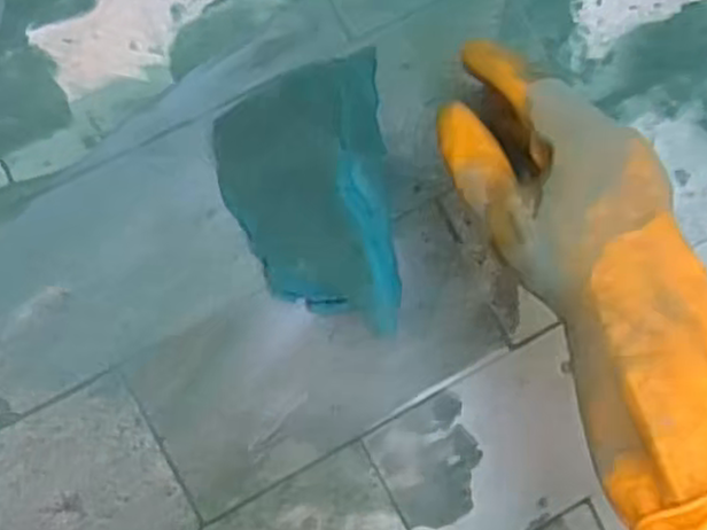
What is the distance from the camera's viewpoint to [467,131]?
1.315 feet

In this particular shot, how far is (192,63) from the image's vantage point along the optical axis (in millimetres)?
467

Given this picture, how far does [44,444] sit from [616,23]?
0.413 m

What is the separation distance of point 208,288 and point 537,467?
0.727 ft

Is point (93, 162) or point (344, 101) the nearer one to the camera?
point (344, 101)

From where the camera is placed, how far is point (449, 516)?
1.616 ft

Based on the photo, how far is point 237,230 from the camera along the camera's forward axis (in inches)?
18.37

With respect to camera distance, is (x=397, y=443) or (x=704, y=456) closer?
(x=704, y=456)

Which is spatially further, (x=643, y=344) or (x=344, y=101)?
(x=344, y=101)

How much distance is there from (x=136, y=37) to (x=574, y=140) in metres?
0.244

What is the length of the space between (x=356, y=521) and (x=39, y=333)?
8.08 inches

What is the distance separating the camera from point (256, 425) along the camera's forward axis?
0.470 meters

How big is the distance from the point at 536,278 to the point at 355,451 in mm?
165

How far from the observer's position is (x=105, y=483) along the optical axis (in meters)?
0.455

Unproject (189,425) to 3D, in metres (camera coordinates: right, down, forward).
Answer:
(-0.090, 0.088, 0.464)

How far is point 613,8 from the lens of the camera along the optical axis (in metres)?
0.518

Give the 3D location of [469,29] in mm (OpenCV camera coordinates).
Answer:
(69, -139, 499)

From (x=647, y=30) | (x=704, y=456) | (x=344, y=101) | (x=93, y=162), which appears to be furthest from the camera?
(x=647, y=30)

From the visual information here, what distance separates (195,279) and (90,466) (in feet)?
0.380

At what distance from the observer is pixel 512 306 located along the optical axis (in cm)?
50.0

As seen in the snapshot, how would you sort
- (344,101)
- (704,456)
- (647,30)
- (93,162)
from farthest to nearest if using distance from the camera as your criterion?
(647,30) > (93,162) > (344,101) > (704,456)

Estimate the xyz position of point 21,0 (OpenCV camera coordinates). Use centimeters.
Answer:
(-17.8, -14.2, 44.9)

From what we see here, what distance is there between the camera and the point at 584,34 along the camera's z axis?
1.682 feet
